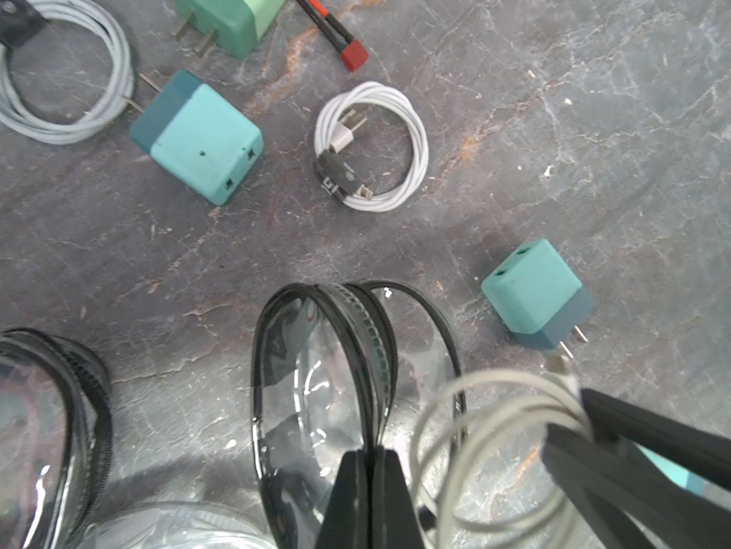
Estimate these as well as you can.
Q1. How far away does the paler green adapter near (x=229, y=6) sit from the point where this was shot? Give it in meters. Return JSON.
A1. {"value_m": 0.169}

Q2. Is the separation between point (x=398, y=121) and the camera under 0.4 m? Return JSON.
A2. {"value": true}

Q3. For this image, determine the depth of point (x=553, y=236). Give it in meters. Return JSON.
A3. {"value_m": 0.224}

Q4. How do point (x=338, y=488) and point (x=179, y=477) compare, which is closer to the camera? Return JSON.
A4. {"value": "point (x=338, y=488)"}

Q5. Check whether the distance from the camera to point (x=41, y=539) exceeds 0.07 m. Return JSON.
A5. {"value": true}

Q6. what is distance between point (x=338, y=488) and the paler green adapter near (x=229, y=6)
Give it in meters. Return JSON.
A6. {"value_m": 0.198}

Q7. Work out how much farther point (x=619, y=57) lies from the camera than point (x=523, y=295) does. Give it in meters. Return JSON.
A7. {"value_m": 0.050}

